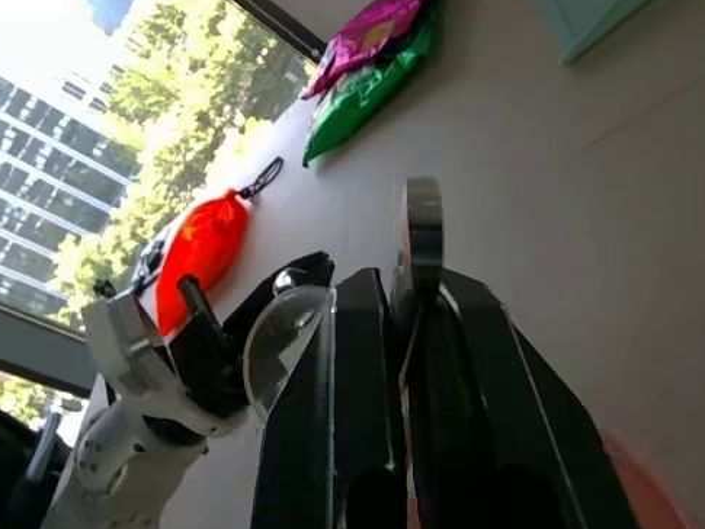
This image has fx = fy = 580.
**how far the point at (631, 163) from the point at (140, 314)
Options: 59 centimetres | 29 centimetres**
29 centimetres

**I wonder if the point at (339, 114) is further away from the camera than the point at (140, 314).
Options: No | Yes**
Yes

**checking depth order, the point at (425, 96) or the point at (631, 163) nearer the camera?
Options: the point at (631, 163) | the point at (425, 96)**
the point at (631, 163)

